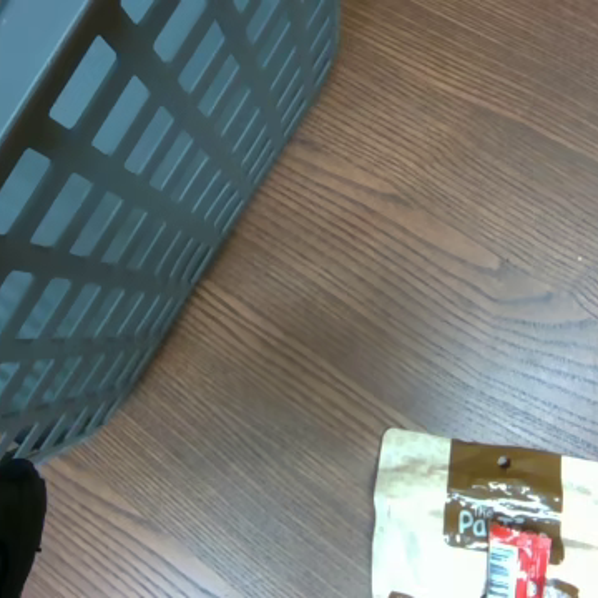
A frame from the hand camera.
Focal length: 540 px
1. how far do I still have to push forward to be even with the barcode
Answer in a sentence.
Depth-wise, along the approach, the barcode lies in front of the fingers by 144 mm.
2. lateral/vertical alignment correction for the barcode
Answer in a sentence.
The horizontal and vertical correction to target the barcode is 106 mm right and 200 mm down.
